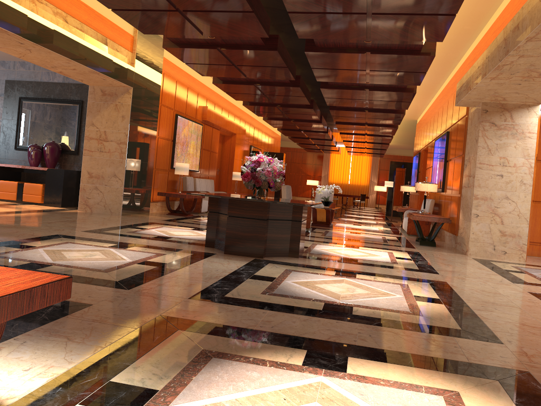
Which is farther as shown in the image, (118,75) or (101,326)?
(118,75)

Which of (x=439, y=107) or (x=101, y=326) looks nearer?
(x=101, y=326)

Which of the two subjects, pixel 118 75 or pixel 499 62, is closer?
pixel 499 62

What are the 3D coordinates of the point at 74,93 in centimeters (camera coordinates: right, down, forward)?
(-478, -220, 1141)

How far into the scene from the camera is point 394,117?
45.8 feet

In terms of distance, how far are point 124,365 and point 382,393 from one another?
1.25 meters

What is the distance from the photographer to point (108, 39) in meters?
9.06

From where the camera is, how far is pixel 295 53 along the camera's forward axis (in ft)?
37.3

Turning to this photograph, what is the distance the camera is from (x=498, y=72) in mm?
6342

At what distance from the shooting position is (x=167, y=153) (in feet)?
39.8

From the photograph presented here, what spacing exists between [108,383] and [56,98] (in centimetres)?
1088

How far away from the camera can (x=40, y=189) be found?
10662 millimetres

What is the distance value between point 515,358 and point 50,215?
26.5 ft

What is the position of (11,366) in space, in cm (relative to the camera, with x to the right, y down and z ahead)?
(-119, 84, 216)

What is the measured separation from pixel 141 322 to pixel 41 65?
7.21m

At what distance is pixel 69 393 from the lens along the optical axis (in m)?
1.96

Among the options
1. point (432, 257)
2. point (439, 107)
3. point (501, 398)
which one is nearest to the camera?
point (501, 398)

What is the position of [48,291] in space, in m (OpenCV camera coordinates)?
(-0.77, 0.37, 1.62)

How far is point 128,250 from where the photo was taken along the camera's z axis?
5.66 m

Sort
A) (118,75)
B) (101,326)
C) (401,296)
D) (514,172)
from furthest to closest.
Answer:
(118,75) > (514,172) > (401,296) > (101,326)

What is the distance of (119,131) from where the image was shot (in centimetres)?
1001

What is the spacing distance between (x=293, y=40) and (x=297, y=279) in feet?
22.8

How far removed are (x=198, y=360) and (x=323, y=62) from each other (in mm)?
7125
